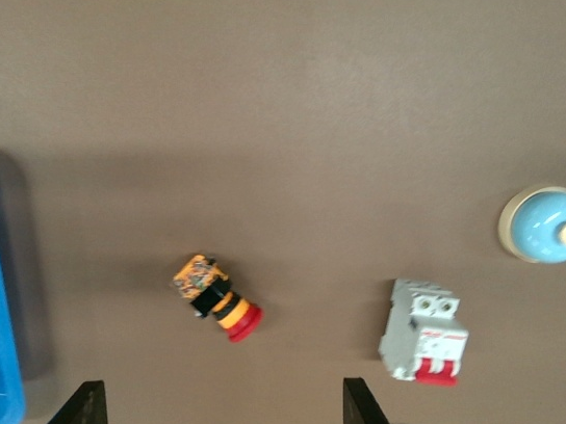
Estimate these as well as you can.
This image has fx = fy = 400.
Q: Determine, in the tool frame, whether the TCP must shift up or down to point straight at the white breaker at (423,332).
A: down
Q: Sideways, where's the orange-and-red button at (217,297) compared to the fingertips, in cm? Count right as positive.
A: -1.4
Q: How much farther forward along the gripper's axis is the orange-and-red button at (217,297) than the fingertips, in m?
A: 0.165
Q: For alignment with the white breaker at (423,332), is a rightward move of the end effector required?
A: Yes.
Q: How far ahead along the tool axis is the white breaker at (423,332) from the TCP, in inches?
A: 5.3
